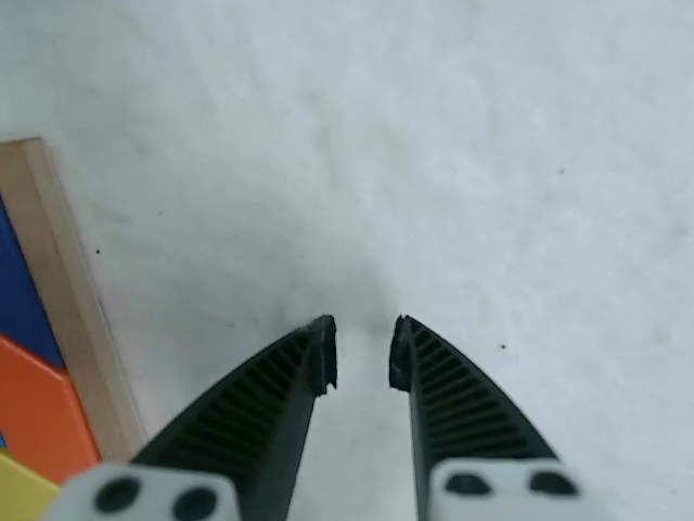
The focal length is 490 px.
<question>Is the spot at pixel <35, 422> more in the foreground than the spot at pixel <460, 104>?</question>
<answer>no</answer>
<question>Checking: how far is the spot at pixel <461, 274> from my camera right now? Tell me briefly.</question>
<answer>About 0.126 metres from the camera.</answer>
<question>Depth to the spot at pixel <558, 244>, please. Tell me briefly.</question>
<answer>Approximately 0.123 metres.</answer>
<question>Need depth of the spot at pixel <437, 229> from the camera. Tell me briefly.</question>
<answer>Roughly 0.123 metres from the viewpoint.</answer>
